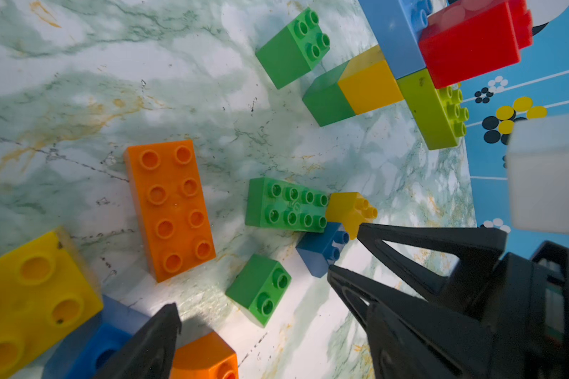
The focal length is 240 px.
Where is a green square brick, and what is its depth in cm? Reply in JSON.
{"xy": [260, 284], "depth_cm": 14.5}
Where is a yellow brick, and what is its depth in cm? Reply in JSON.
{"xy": [1, 314], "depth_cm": 7.2}
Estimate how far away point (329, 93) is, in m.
0.197
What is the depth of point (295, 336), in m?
0.193
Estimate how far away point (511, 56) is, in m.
0.124
